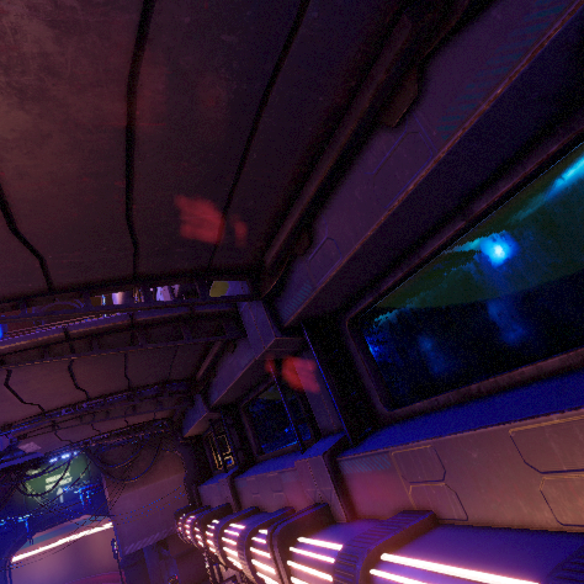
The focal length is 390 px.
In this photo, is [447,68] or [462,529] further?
[462,529]

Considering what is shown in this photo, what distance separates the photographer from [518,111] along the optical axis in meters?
2.49

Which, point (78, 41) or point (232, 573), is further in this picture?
point (232, 573)

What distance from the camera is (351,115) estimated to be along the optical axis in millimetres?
2950

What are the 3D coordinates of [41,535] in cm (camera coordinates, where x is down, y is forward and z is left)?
(4460, 6656, 4605)

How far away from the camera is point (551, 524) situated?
2508 millimetres

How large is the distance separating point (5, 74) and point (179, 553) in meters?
29.9

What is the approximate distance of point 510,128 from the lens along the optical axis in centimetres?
260

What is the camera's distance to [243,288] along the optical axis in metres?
5.71

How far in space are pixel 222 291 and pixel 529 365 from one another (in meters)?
6.92

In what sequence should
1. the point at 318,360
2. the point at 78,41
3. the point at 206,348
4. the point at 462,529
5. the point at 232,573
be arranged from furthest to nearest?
the point at 232,573, the point at 206,348, the point at 318,360, the point at 462,529, the point at 78,41

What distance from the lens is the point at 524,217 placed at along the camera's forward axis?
10.1 feet

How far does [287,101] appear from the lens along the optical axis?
2.87 m

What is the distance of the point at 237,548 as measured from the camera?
5686mm

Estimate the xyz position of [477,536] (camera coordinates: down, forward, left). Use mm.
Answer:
(1702, 2796, -1272)

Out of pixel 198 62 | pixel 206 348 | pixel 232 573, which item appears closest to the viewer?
pixel 198 62

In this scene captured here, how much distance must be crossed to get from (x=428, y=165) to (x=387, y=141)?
1.44 feet

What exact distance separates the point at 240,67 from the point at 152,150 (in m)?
0.86

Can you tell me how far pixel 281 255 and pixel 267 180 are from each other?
3.46 feet

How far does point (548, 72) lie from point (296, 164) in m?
1.78

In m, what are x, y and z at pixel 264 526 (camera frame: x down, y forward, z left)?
(3.44, 5.62, 0.42)

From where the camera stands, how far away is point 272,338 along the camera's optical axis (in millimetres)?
5144
